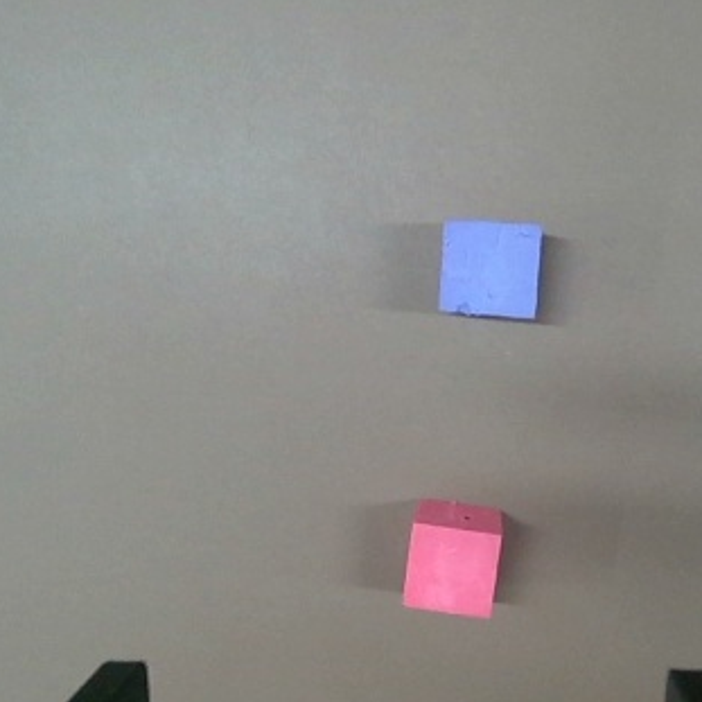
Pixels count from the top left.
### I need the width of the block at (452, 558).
0.058 metres

